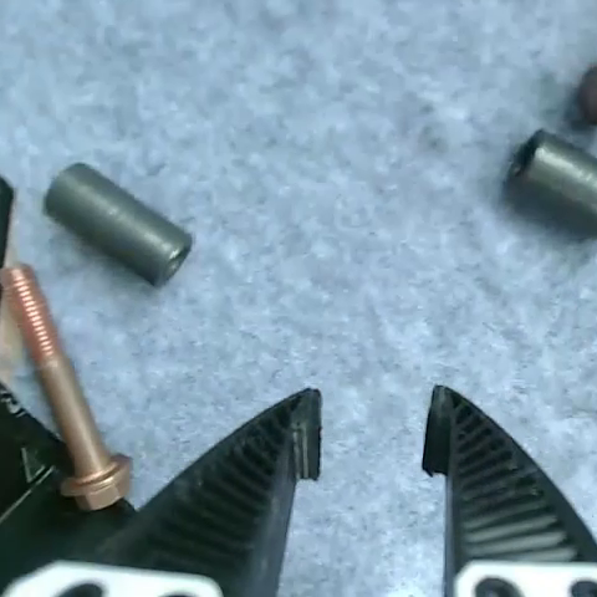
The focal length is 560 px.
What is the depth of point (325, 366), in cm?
16.7
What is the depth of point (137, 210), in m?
0.144
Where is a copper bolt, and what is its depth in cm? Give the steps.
Location: (97, 485)
Edge pixels: (39, 284), (104, 506)
Apparent size = √((104 − 39)² + (506 − 284)²) = 231 px
True size ≈ 6.7 cm
Depth = focal length × true size ÷ apparent size = 560 × 6.7 ÷ 231 = 16.2 cm
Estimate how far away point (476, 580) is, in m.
0.074
